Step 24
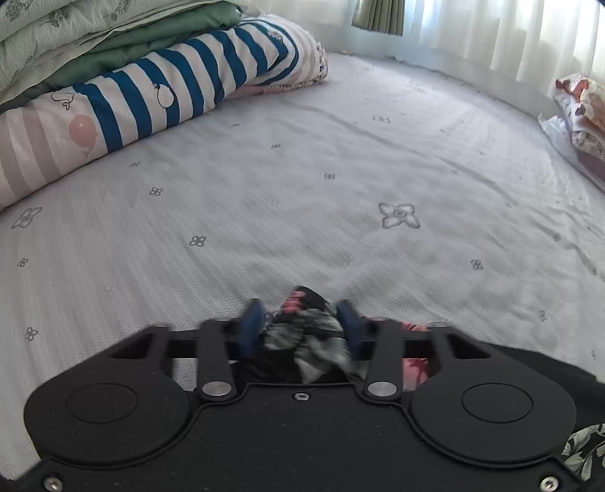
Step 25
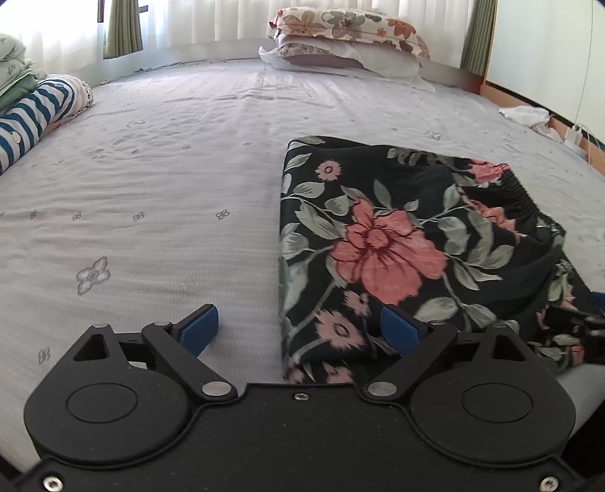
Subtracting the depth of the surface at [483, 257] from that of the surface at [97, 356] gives -14.0 cm.
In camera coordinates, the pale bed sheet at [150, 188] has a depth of 29.6 cm.
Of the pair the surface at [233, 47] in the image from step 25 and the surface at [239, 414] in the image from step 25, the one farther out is the surface at [233, 47] in the image from step 25.
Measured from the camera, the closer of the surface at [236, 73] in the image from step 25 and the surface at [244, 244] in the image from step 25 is the surface at [244, 244] in the image from step 25.
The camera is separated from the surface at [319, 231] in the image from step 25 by 22.3 cm.
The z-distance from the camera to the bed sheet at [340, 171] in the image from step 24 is 29.2 cm.
